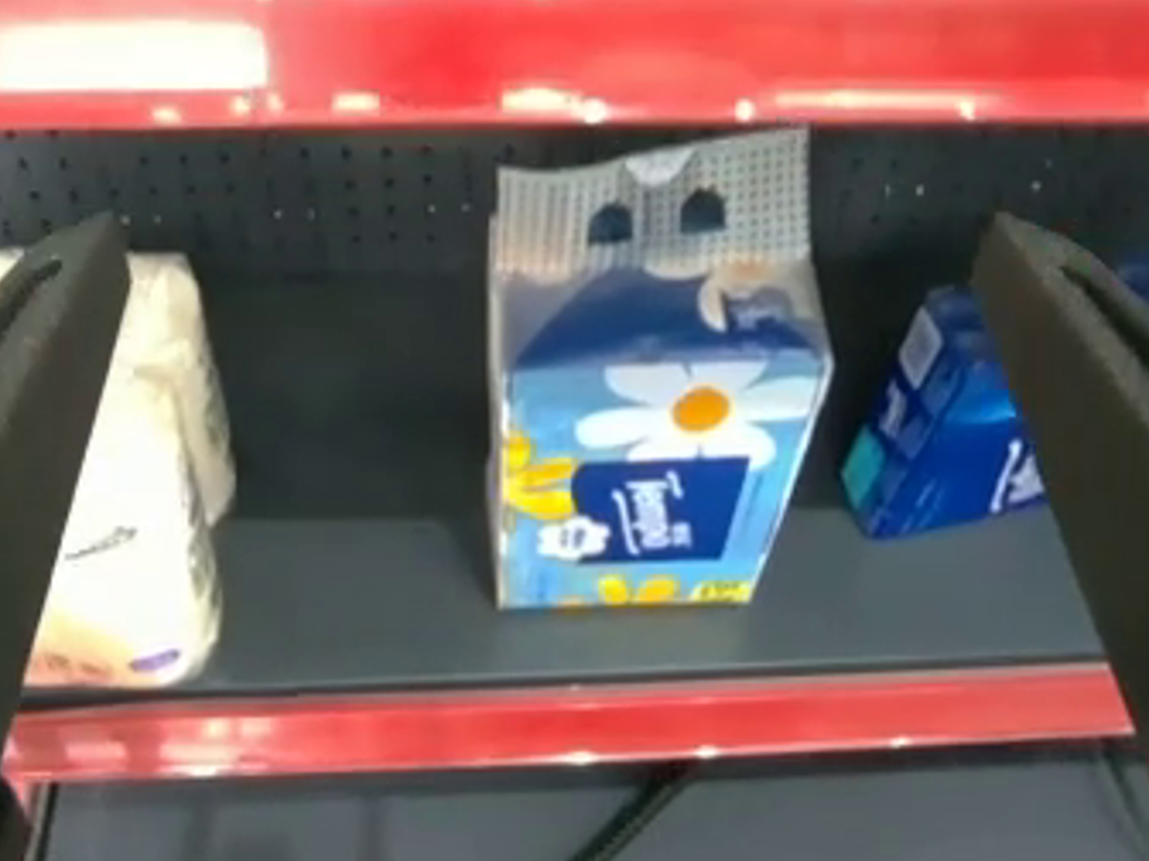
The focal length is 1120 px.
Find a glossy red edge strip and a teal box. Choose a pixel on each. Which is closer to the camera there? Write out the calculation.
Glossy red edge strip: pixel (244, 35), depth ≈ 25.0 cm
Teal box: pixel (661, 360), depth ≈ 44.4 cm
Comparison: 25.0 < 44.4
Answer: glossy red edge strip
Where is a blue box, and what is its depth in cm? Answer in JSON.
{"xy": [945, 466], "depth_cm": 55.9}
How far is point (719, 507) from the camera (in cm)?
51.3
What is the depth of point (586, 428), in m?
0.47
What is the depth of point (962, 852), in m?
0.86
